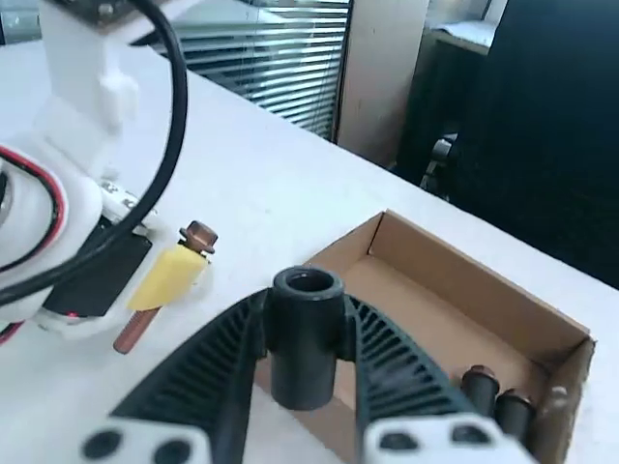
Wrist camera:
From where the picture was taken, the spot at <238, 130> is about 0.49m away.
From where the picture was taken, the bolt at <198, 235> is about 0.22m away.
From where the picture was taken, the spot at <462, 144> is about 0.74m away.
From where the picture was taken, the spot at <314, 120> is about 1.04m away.
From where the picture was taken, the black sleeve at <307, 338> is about 0.11m away.
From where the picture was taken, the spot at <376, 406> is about 0.08m away.
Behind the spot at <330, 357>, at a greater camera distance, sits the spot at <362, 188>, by 0.32m.
